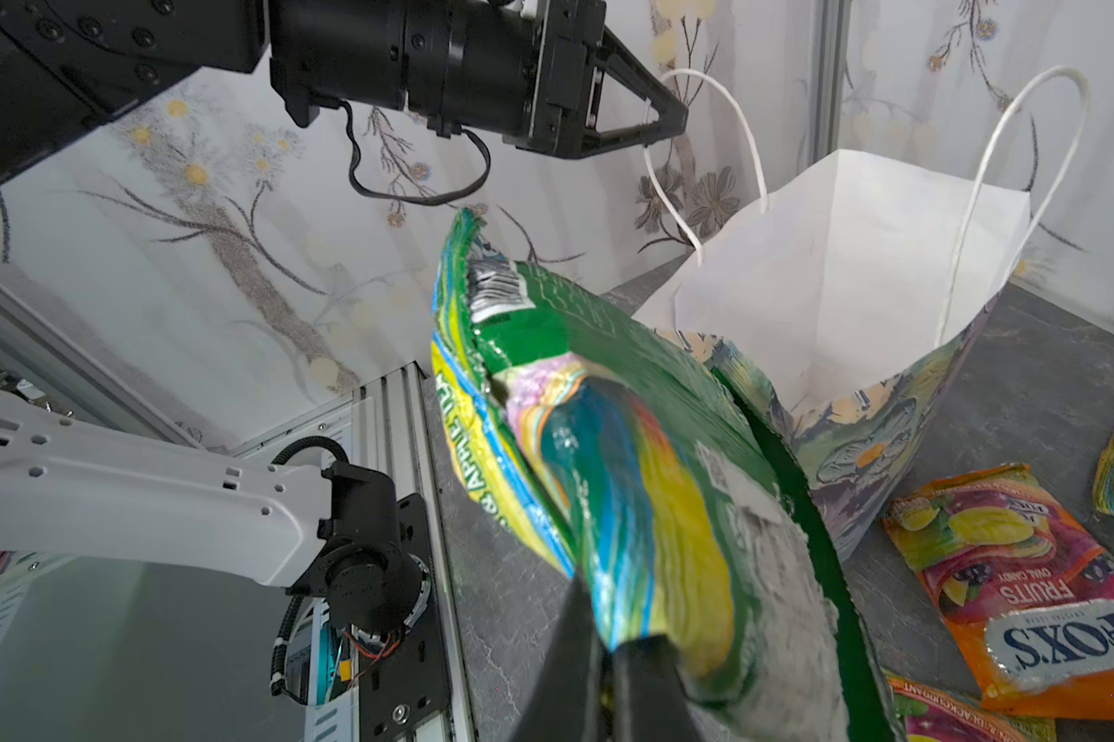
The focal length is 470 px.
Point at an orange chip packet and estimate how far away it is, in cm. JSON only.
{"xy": [1073, 641], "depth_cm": 29.6}
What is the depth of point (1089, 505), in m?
0.385
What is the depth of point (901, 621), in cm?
36.0
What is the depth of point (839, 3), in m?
0.658
